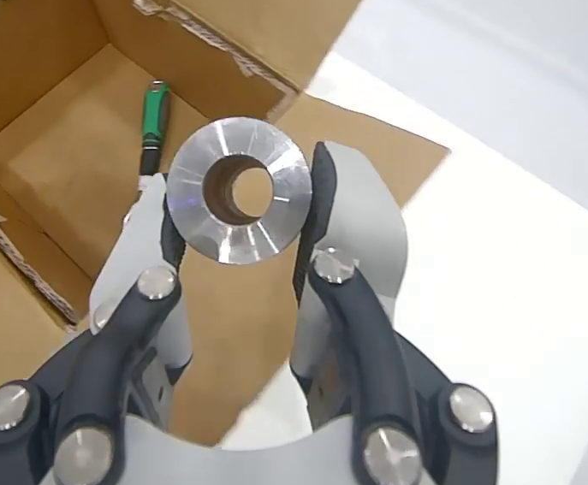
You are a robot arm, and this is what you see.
Q1. Could you figure out which of the point at (447, 304) and the point at (288, 16) is farther away?
A1. The point at (447, 304).

Q2. Could you figure out which of the point at (154, 5) and the wrench at (152, 118) is farther away?
A2. The wrench at (152, 118).

Q3. Could you figure out which of the point at (550, 107) and the point at (133, 146) is farther away?
A3. The point at (550, 107).

